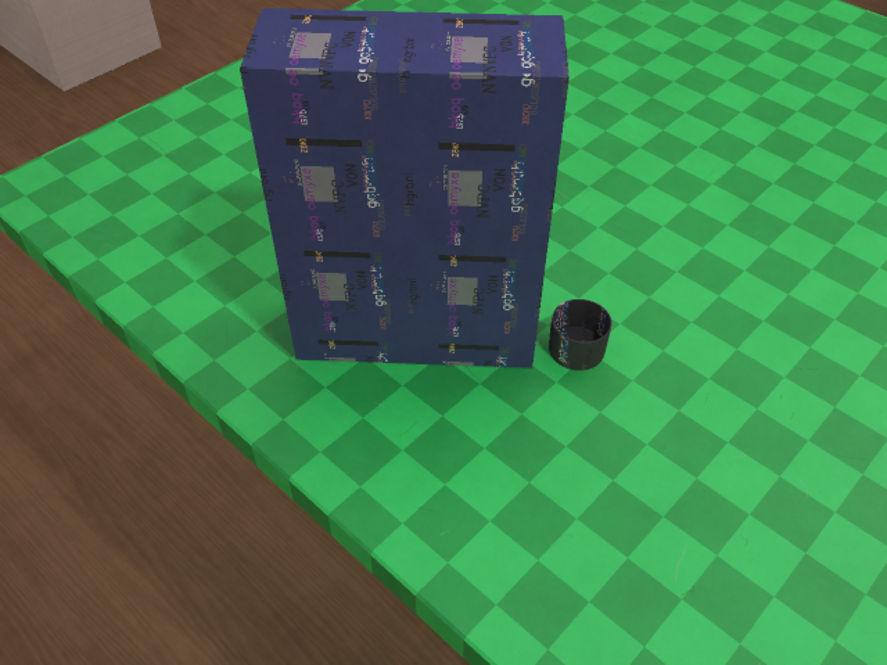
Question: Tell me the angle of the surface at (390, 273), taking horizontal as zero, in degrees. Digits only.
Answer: 90

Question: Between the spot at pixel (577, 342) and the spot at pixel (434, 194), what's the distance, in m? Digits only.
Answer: 0.163

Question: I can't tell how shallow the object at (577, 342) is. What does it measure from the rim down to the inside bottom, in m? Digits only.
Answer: 0.029

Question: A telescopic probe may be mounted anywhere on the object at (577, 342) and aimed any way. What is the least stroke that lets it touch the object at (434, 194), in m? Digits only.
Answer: 0.012

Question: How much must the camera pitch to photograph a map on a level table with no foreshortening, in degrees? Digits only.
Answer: 42

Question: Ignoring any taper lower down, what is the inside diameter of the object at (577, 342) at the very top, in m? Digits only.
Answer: 0.041

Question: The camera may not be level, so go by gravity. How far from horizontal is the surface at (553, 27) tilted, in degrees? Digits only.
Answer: 0

